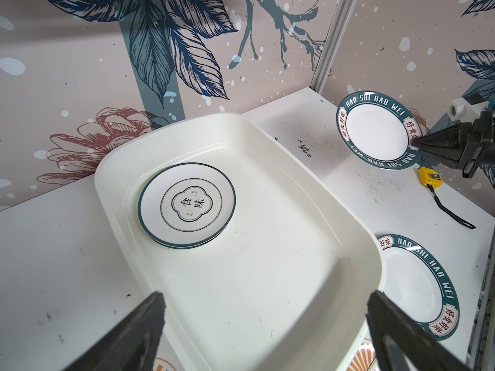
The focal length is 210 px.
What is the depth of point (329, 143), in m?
0.64
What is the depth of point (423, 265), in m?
0.45
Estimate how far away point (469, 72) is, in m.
0.53
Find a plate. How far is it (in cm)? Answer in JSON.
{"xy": [376, 125], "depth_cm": 44.1}
